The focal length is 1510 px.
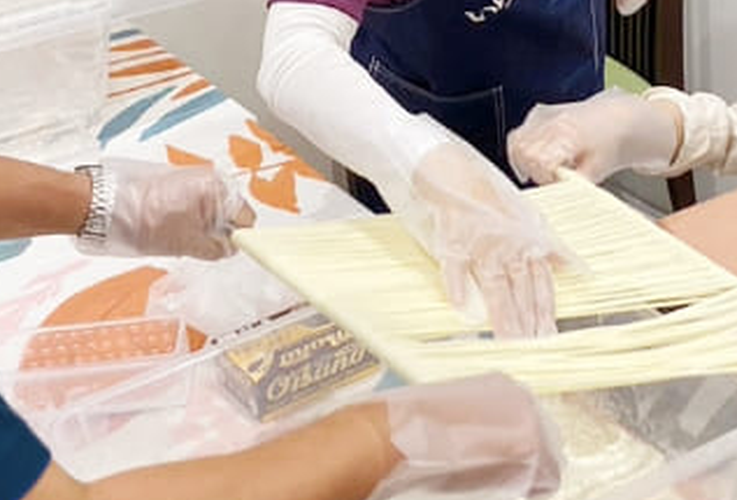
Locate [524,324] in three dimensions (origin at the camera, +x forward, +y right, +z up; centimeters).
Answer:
(139, 14, -7)

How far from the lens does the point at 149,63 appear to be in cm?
258

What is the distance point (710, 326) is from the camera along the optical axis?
1.31 meters

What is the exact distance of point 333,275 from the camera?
4.76 ft

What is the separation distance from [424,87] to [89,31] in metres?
0.52

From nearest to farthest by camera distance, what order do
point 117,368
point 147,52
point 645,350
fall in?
1. point 645,350
2. point 117,368
3. point 147,52

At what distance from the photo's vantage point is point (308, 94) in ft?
5.40

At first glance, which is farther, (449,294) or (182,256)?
(182,256)

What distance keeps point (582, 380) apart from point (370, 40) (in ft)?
3.47

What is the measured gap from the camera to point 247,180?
2.15 m

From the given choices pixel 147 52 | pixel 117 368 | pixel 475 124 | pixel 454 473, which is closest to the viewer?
pixel 454 473

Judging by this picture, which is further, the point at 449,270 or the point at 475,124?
the point at 475,124

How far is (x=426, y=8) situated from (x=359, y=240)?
560 mm

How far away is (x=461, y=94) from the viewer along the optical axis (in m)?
2.13

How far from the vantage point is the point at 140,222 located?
1.71 m

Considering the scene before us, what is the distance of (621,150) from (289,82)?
1.46 feet

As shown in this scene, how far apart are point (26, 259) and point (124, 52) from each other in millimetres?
717

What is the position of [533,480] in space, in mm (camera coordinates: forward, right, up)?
(1134, 124, -172)

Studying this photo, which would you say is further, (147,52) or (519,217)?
(147,52)

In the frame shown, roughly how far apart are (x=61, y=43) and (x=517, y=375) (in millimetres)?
1266

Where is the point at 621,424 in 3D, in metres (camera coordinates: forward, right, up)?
(1.44, 0.24, -0.17)

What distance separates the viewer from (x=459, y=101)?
2.14 meters

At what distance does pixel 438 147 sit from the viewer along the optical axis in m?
1.55
